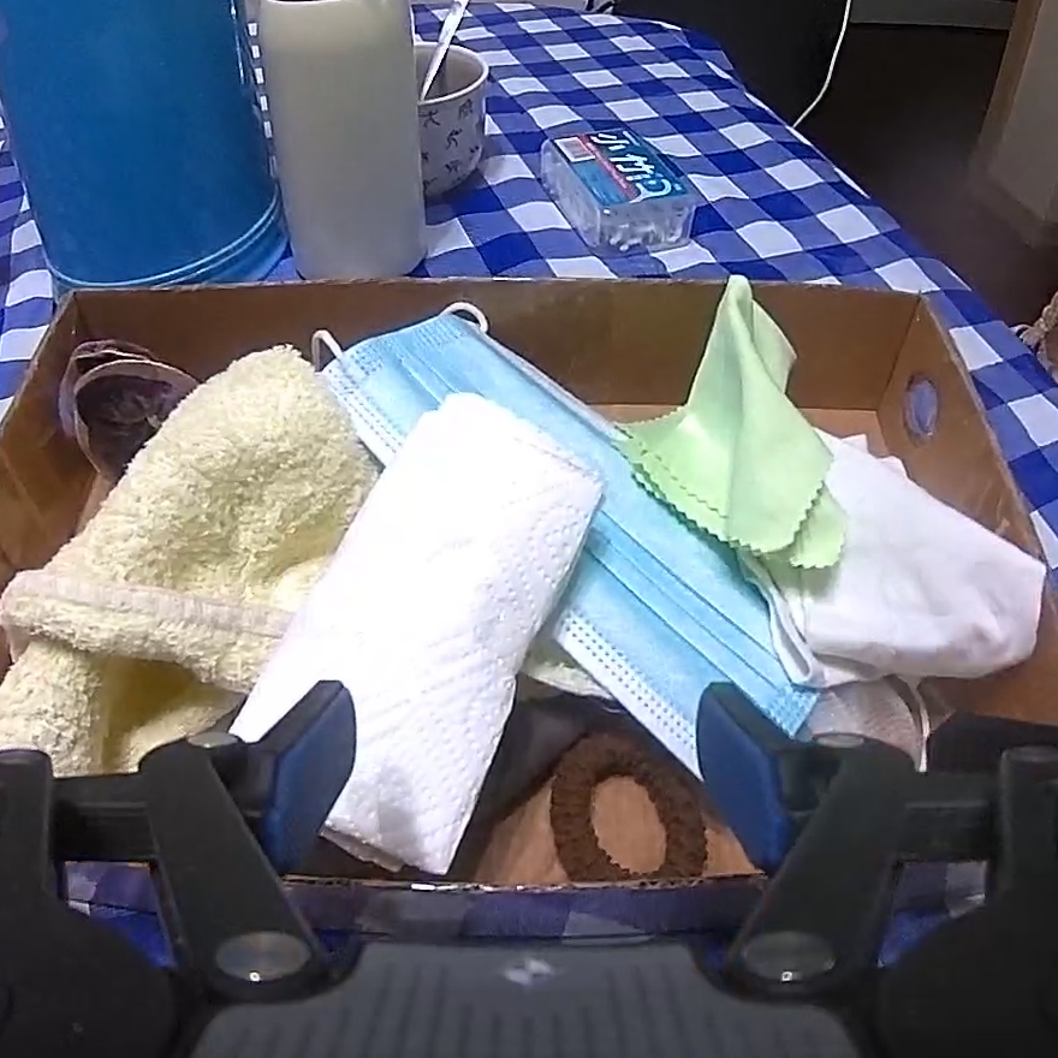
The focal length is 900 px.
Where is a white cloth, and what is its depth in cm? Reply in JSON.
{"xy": [447, 572], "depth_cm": 22.2}
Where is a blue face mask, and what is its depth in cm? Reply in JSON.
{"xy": [661, 617], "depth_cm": 25.6}
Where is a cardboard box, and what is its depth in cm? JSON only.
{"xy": [883, 372], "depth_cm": 34.9}
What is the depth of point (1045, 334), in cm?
91.3
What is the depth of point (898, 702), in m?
0.263
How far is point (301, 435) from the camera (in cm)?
25.1
